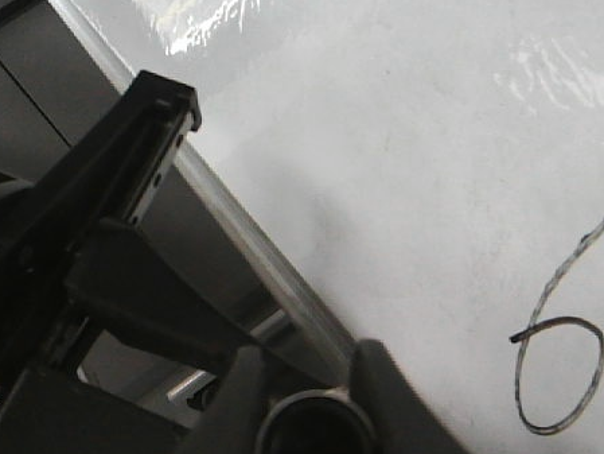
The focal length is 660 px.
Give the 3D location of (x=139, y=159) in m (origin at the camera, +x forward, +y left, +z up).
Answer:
(0.195, 0.048, 0.020)

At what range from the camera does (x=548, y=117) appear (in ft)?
0.699

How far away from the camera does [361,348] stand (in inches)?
4.33

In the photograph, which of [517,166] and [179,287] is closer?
[179,287]

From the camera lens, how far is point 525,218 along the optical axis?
0.724 feet

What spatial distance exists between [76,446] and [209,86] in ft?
0.913

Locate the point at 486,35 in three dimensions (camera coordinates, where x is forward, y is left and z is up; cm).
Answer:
(23.2, -6.5, 6.8)

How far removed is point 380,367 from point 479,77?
0.527ft

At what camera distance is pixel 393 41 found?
270 mm

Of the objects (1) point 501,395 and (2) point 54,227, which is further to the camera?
(1) point 501,395

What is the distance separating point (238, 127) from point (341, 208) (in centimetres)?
10.3

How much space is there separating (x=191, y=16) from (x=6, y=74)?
52.1 cm

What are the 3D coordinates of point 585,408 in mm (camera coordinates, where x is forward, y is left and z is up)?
(205, -88, -56)

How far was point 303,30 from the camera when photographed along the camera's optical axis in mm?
321

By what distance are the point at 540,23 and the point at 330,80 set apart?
0.110 m

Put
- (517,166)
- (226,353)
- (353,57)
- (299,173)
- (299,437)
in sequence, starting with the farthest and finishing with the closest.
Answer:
(299,173) > (353,57) > (517,166) > (226,353) > (299,437)

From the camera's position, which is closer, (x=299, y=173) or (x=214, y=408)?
(x=214, y=408)

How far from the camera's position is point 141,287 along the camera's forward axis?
16.8 cm

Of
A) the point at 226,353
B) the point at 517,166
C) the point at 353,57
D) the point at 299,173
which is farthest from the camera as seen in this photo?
the point at 299,173

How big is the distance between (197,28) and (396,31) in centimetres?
18.2

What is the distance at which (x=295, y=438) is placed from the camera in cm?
8.6

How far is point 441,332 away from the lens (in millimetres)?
251

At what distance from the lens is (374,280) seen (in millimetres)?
280
